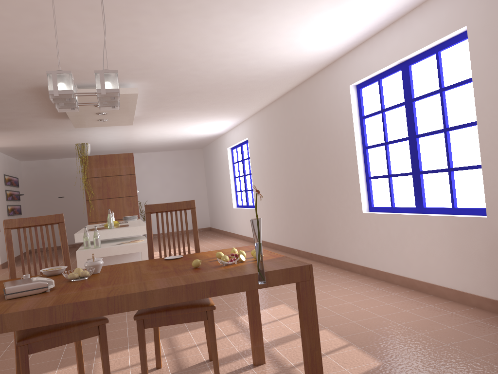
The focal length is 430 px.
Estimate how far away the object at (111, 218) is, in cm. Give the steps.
Endpoints: (109, 209), (109, 228)
True size ≈ 23.4 cm
Size in the image = 228 - 209 = 19 px
Depth = focal length × true size / size in the image = 430 × 23.4 / 19 = 529.6 cm
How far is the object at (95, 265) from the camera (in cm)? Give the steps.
Endpoints: (84, 264), (103, 264)
True size ≈ 10.0 cm
Size in the image = 103 - 84 = 19 px
Depth = focal length × true size / size in the image = 430 × 10.0 / 19 = 226.3 cm
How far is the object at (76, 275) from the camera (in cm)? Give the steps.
Endpoints: (62, 274), (94, 269)
True size ≈ 16.2 cm
Size in the image = √((94 - 62)² + (274 - 269)²) = 32 px
Depth = focal length × true size / size in the image = 430 × 16.2 / 32 = 217.7 cm
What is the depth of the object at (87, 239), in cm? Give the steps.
Endpoints: (85, 227), (87, 248)
True size ≈ 23.3 cm
Size in the image = √((87 - 85)² + (248 - 227)²) = 21 px
Depth = focal length × true size / size in the image = 430 × 23.3 / 21 = 477.1 cm
